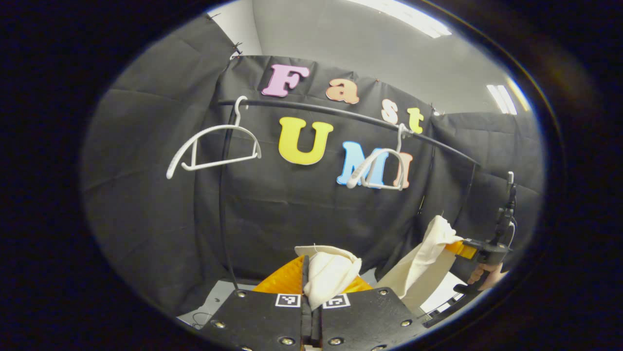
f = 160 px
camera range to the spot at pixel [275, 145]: 91.4 cm
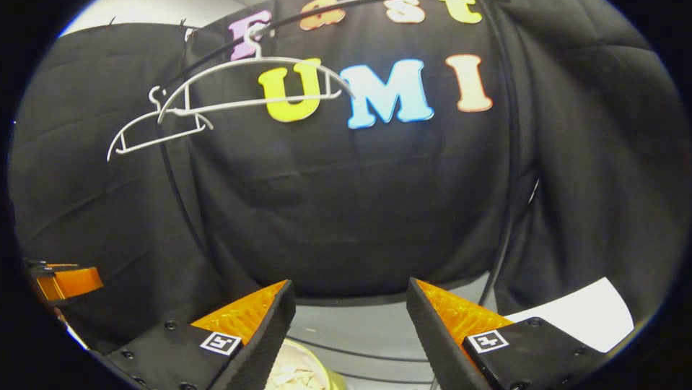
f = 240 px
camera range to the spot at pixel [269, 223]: 125.8 cm
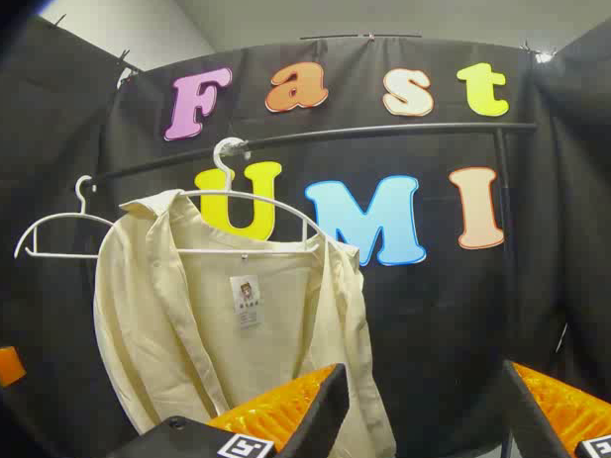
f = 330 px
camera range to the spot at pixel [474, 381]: 93.2 cm
